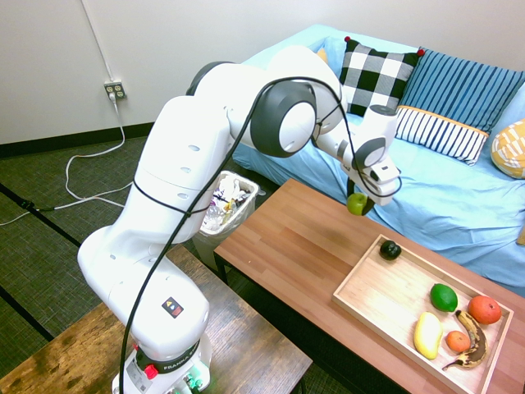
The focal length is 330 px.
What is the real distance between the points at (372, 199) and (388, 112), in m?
0.27
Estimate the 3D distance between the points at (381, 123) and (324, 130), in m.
0.25
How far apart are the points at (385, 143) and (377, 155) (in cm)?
3.3
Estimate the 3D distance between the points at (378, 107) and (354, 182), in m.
0.27
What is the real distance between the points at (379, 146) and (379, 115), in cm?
7.6
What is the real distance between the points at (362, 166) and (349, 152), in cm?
4.7
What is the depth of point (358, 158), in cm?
76.8
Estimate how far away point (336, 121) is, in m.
0.59
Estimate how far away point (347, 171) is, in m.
1.00
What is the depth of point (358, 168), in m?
0.80
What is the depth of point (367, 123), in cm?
78.3
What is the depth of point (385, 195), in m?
0.88
